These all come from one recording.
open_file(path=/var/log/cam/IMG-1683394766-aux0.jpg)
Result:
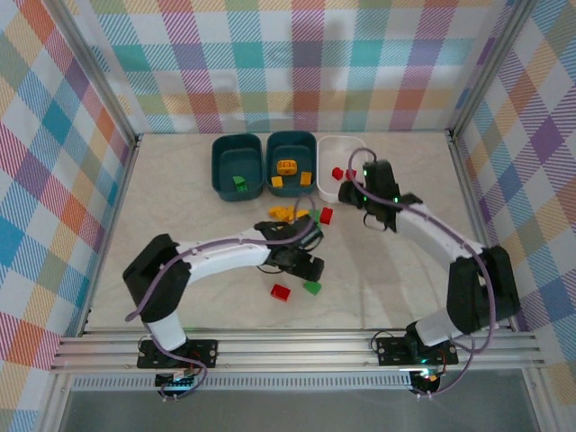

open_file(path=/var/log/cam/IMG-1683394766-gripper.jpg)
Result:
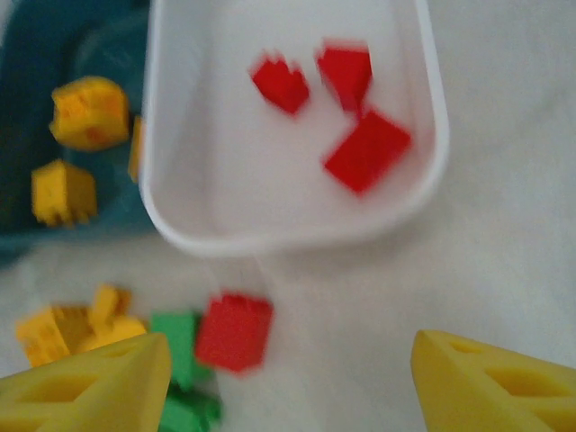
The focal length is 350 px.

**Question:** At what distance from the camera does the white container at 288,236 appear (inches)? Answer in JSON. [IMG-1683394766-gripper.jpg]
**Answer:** {"estimate_in": 6.6}

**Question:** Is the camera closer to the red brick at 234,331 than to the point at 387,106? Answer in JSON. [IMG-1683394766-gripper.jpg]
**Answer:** {"estimate": true}

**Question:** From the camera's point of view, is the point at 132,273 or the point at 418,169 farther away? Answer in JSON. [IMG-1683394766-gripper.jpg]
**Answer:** {"estimate": "point at 132,273"}

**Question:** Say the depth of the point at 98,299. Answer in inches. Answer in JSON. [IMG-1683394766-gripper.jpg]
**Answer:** {"estimate_in": 10.3}

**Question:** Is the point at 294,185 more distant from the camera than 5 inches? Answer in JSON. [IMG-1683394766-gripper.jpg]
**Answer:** {"estimate": true}

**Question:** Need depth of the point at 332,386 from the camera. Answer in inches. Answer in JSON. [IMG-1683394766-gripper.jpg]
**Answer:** {"estimate_in": 8.1}

